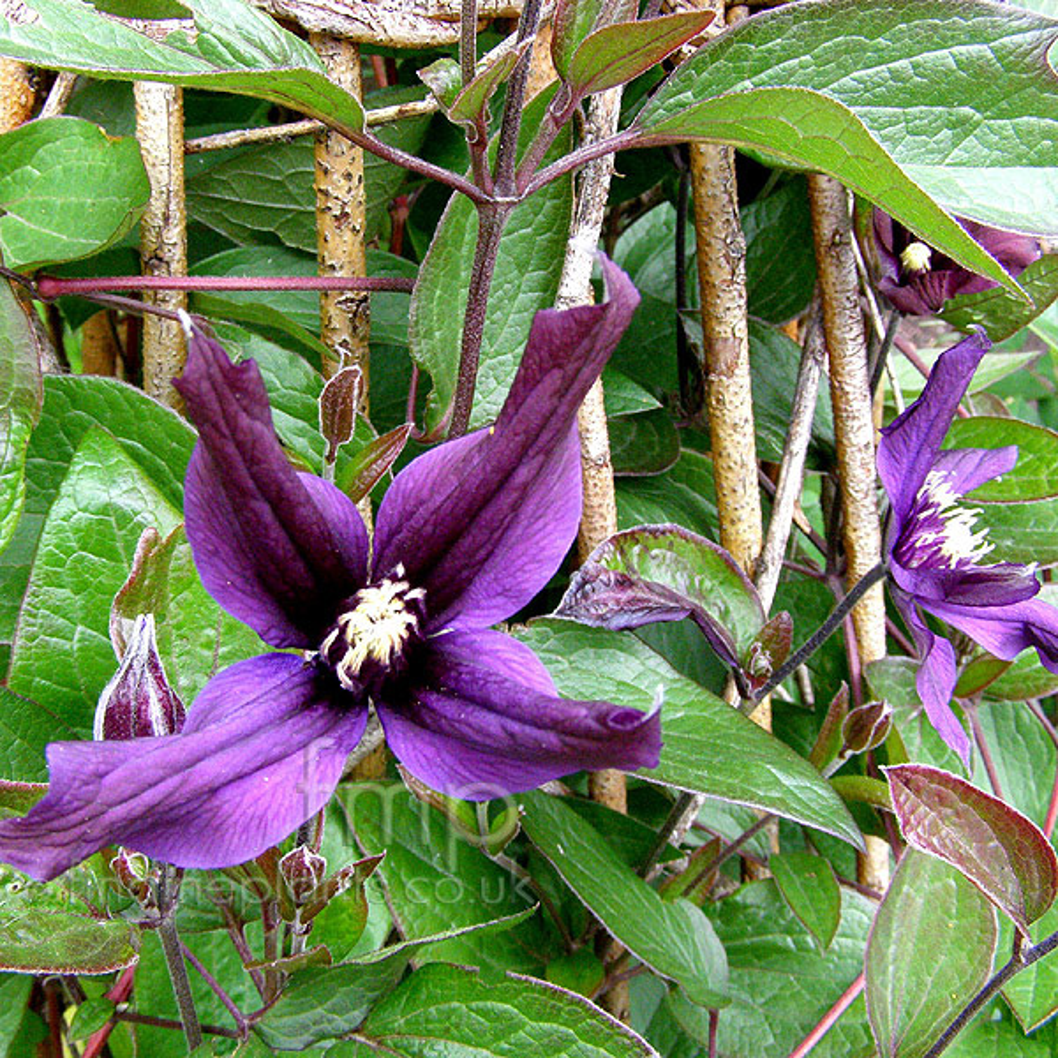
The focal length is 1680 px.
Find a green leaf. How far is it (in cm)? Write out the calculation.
Position in the image: (819, 150)
Edge pixels: (678, 76), (1016, 284)
Apparent size = √((1016 - 678)² + (284 - 76)²) = 397 px
True size ≈ 7.2 cm
Distance from the camera = focal length · true size / apparent size = 1680 · 7.2 / 397 = 30.5 cm
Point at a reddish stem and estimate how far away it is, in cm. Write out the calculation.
Position in the image: (219, 283)
Edge pixels: (39, 286), (413, 283)
Apparent size = √((413 - 39)² + (286 - 283)²) = 374 px
True size ≈ 8.2 cm
Distance from the camera = focal length · true size / apparent size = 1680 · 8.2 / 374 = 36.8 cm
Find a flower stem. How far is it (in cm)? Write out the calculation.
Position in the image: (476, 312)
Edge pixels: (457, 436), (494, 205)
Apparent size = √((494 - 457)² + (436 - 205)²) = 234 px
True size ≈ 4.7 cm
Distance from the camera = focal length · true size / apparent size = 1680 · 4.7 / 234 = 33.7 cm
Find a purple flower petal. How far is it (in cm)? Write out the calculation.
Position in the image: (505, 478)
Edge pixels: (431, 626), (621, 274)
Apparent size = √((621 - 431)² + (626 - 274)²) = 400 px
True size ≈ 7.1 cm
Distance from the camera = focal length · true size / apparent size = 1680 · 7.1 / 400 = 29.8 cm
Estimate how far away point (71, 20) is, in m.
0.297
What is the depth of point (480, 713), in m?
0.285
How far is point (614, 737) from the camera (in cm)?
25.8
